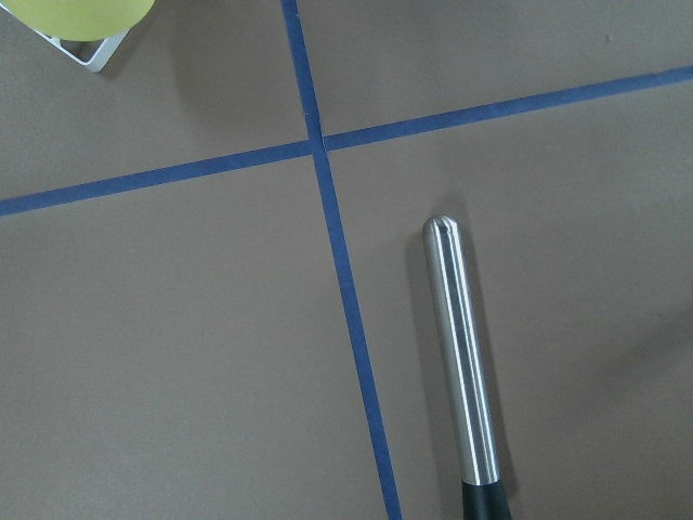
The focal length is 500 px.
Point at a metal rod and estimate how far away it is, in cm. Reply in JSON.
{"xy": [446, 265], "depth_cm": 32.0}
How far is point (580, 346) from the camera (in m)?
0.345
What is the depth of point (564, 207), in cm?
34.0
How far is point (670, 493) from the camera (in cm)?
35.3
